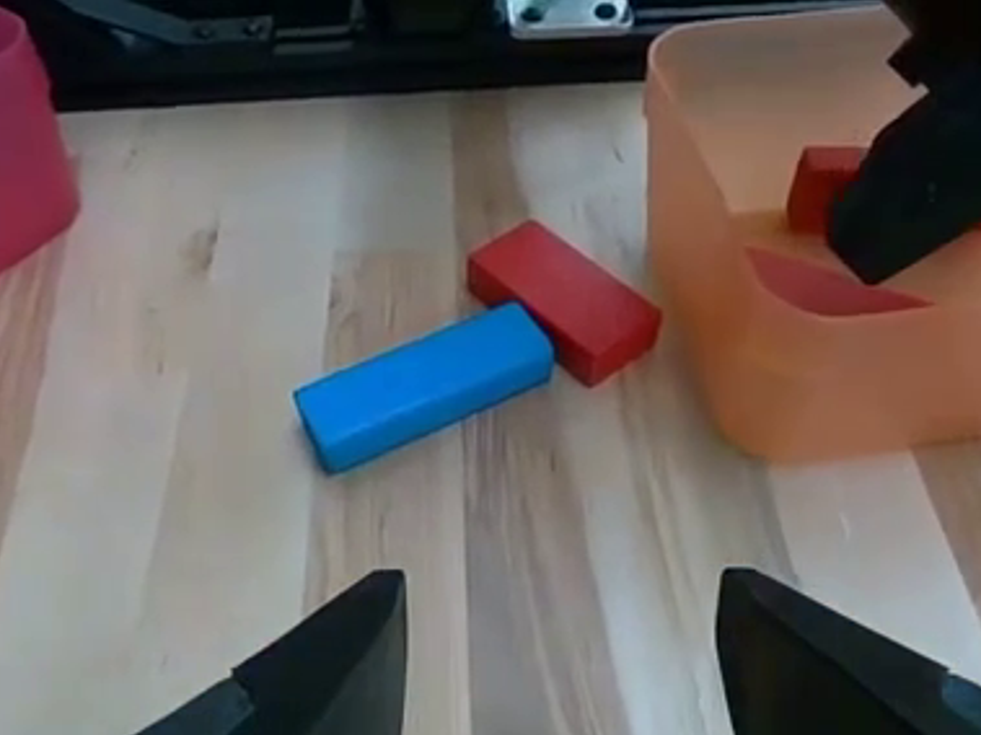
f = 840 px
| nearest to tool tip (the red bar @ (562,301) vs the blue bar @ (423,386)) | the blue bar |
